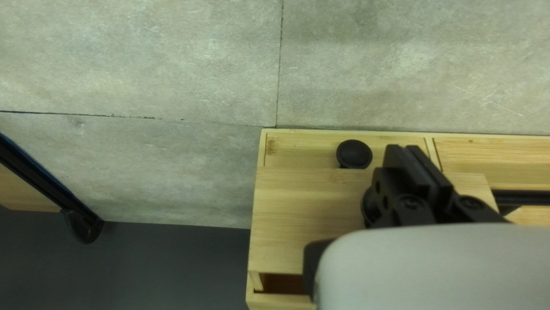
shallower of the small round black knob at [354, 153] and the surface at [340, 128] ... The small round black knob at [354, 153].
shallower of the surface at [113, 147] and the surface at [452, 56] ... The surface at [452, 56].
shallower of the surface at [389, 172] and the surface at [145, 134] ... The surface at [389, 172].
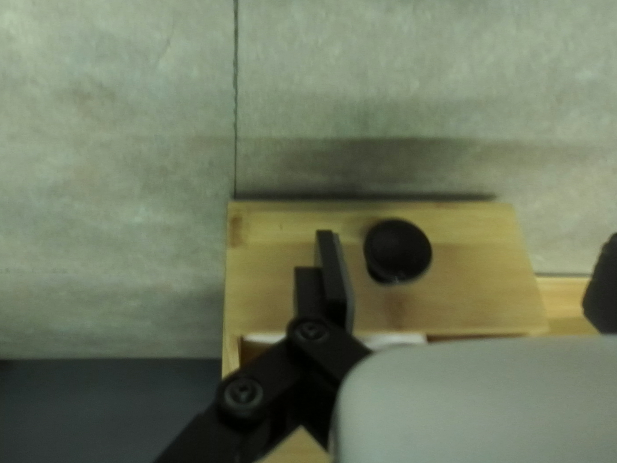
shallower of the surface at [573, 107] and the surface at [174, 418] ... The surface at [573, 107].
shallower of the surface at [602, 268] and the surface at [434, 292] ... The surface at [602, 268].
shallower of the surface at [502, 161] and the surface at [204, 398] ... The surface at [502, 161].
